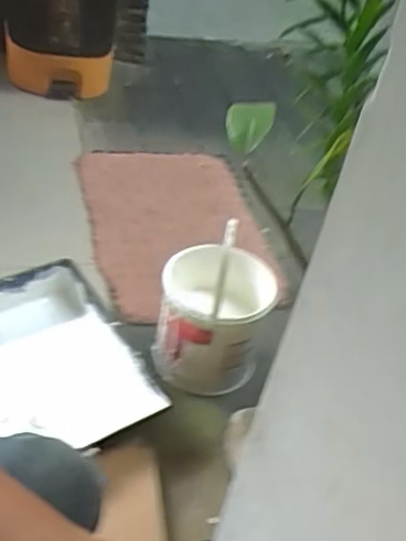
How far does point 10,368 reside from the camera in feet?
3.35

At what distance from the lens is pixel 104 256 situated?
1.29 metres

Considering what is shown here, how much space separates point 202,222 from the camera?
4.689 ft

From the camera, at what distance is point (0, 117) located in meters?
1.66

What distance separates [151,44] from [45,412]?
4.605 ft

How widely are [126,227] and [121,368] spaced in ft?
1.40

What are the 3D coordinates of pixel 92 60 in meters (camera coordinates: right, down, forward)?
(-0.295, -0.556, 1.686)

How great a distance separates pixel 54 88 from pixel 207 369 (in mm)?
1073

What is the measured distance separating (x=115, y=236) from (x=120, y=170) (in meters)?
0.24

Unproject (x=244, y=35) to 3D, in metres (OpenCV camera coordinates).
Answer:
(0.143, -0.811, 2.205)

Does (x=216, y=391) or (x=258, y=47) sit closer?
(x=216, y=391)

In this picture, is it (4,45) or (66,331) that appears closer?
(66,331)

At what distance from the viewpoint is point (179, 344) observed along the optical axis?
1.00 metres

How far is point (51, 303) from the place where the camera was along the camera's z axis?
113.0cm

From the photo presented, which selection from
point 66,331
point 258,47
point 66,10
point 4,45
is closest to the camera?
point 66,331

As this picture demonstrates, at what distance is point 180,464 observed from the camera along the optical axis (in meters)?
0.95

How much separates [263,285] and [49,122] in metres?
0.86

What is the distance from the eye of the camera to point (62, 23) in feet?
5.26

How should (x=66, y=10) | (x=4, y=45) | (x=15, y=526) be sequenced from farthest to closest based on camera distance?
(x=4, y=45) → (x=66, y=10) → (x=15, y=526)

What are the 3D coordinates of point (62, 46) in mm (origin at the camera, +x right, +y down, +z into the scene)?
(-369, -583, 1666)

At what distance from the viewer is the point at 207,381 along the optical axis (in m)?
1.03

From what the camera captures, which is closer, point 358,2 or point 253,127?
point 253,127

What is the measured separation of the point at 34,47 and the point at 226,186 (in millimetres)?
674
